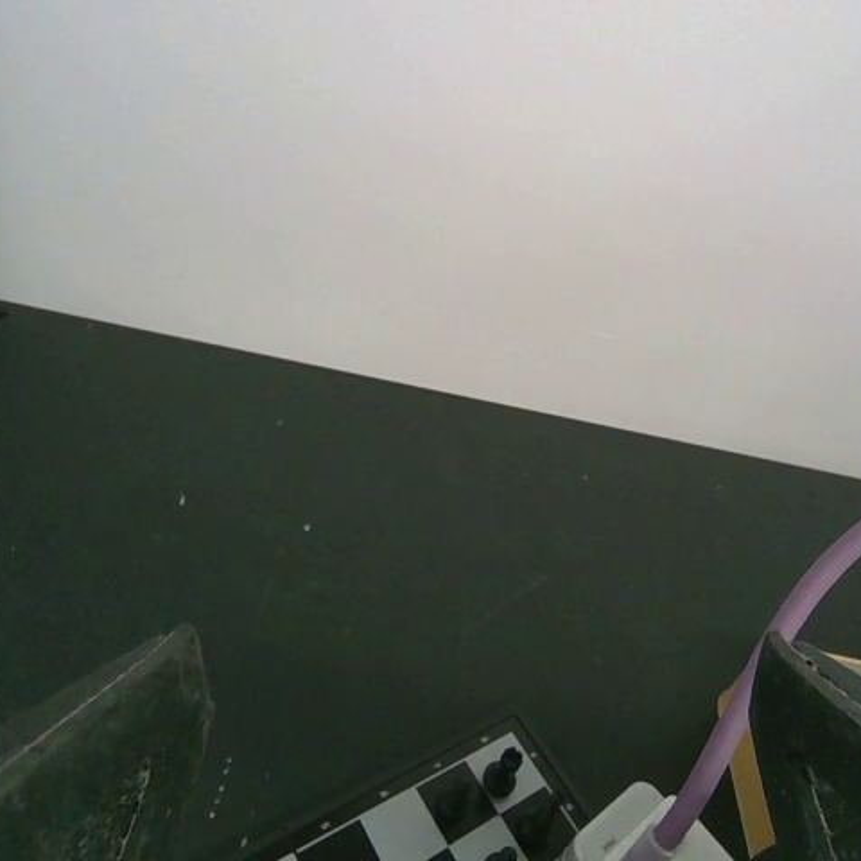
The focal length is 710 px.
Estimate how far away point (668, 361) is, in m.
0.679
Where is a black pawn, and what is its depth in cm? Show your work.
Position in the image: (501, 772)
Edges: (488, 790), (521, 757)
Size in pixels = √((521 - 488)² + (790 - 757)²) = 47 px
Actual size ≈ 2.4 cm
Distance = focal length · actual size / size in pixels = 710 · 2.4 / 47 = 36.3 cm
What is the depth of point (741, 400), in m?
0.710
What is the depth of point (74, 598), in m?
0.397
